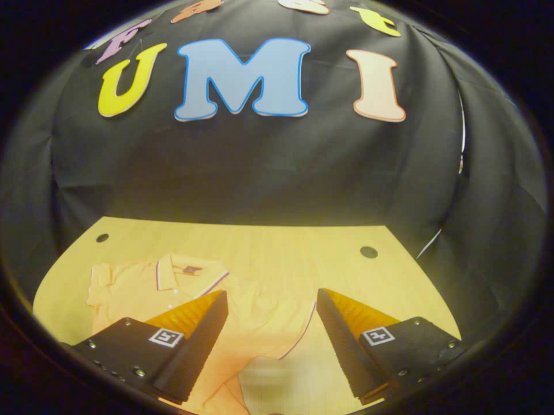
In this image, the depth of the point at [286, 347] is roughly 0.208 meters.
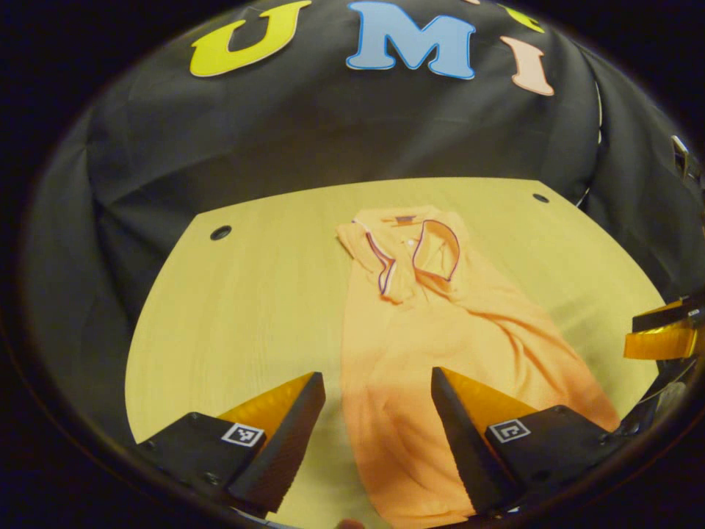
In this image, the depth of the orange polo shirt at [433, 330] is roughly 0.253 meters.
